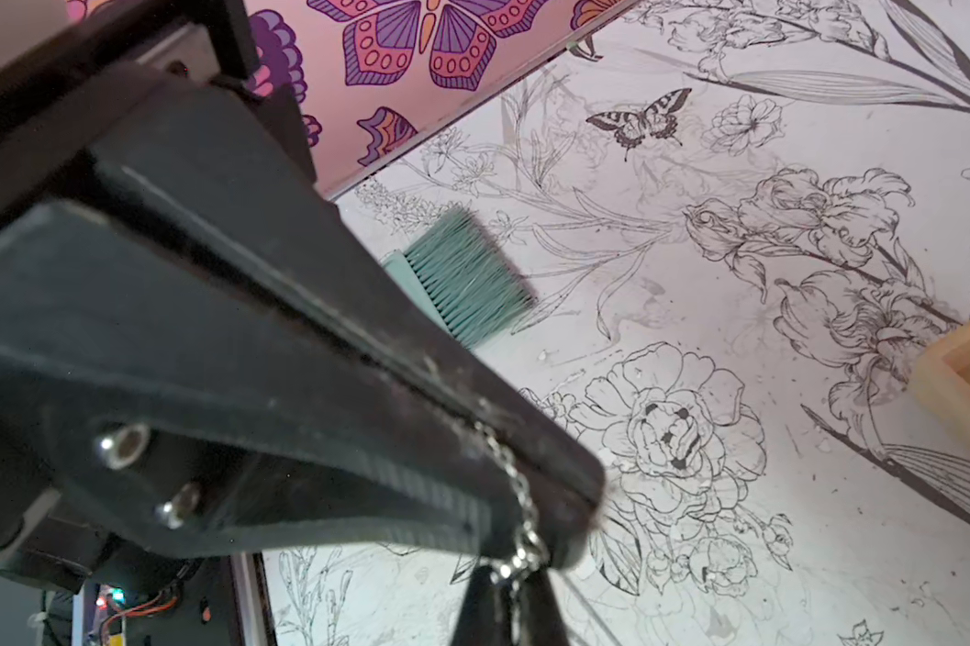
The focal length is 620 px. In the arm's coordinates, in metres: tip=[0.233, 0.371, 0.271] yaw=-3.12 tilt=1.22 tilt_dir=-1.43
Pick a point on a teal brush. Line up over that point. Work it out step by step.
Teal brush: at (464, 276)
Going straight down, the gripper lands at: (508, 602)
Error right in the image ≈ -0.116 m
Error up in the image ≈ 0.280 m
Image right, in the arm's axes = (cos(yaw), sin(yaw)) = (cos(-3.12), sin(-3.12)) = (-1.000, -0.022)
Image up, in the arm's axes = (-sin(yaw), cos(yaw)) = (0.022, -1.000)
Move = error right × image right + error up × image up = -0.116 × (-1.000, -0.022) + 0.280 × (0.022, -1.000) = (0.122, -0.277) m
Target = tip + move = (0.233, 0.371) + (0.122, -0.277) = (0.355, 0.094) m
Distance to move = √(0.122² + (-0.277)²) = 0.303 m
Lined up already (within 0.02 m)? 0.303 ≥ 0.02, so no
